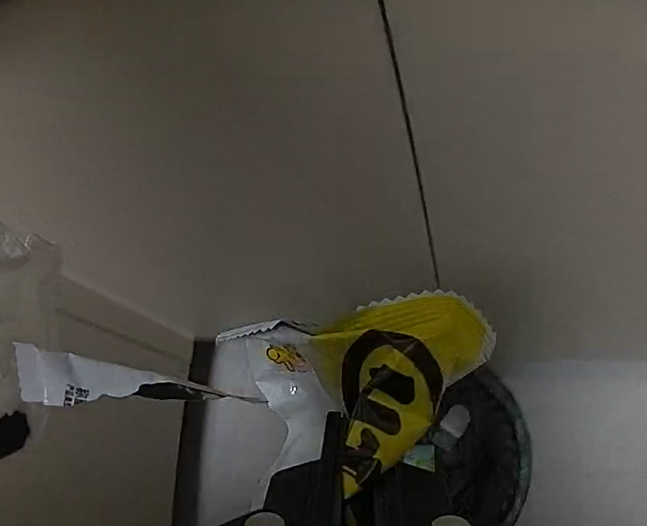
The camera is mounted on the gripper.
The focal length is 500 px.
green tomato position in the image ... not found
